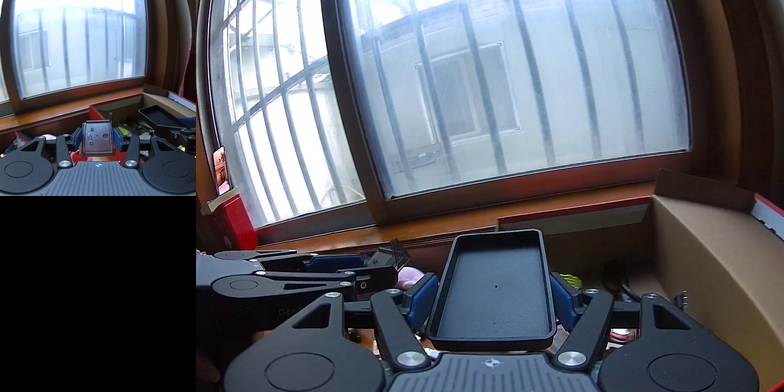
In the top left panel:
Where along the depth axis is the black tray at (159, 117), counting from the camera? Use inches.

roughly 6.6 in

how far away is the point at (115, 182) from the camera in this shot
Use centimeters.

roughly 4.3 cm

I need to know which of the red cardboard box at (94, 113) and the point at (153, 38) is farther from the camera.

the point at (153, 38)

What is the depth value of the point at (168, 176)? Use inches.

roughly 1.6 in

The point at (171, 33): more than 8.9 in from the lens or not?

yes

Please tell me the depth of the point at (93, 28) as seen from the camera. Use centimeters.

roughly 52.3 cm

